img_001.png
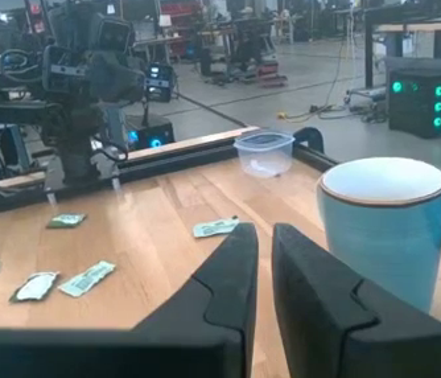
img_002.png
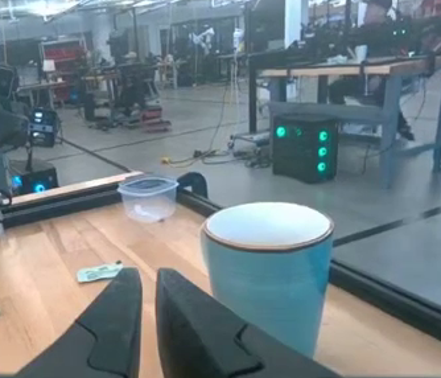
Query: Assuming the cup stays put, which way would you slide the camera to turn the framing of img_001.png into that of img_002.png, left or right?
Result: Right
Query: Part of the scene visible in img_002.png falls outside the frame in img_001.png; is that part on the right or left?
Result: Right
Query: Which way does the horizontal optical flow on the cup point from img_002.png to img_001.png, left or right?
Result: Right
